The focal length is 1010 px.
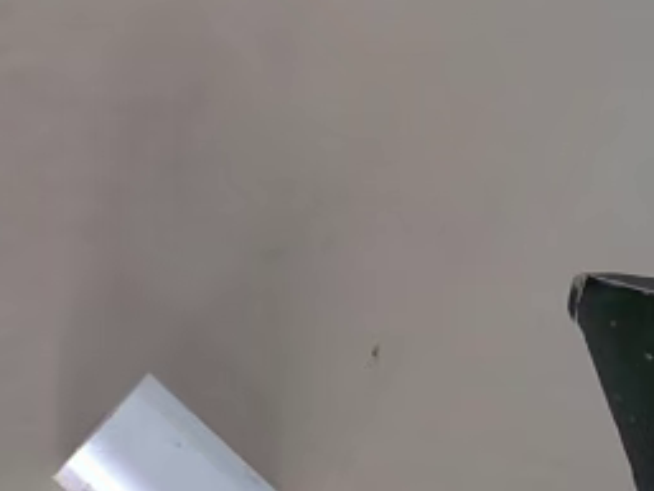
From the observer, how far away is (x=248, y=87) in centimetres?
25.3

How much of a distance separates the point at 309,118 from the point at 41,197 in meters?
0.073

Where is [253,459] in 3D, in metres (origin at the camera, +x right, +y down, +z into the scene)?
(-0.016, 0.047, 0.222)

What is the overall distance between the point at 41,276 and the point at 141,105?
0.163 feet

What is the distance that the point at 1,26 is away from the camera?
0.229 metres

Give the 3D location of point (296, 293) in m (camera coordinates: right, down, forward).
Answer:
(-0.008, 0.011, 0.240)

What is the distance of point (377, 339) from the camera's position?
0.802ft

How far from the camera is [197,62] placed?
249mm

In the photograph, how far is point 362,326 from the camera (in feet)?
0.801

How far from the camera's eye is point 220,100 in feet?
0.815

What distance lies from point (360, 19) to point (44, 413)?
136mm

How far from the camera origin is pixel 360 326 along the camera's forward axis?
244 mm

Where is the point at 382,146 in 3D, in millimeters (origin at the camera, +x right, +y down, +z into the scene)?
(14, -26, 264)

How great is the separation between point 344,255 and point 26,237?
77 mm

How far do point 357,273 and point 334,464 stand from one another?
0.047 meters

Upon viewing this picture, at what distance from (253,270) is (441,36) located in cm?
9.3

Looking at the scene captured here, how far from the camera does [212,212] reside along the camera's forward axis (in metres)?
0.238

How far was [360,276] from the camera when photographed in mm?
249
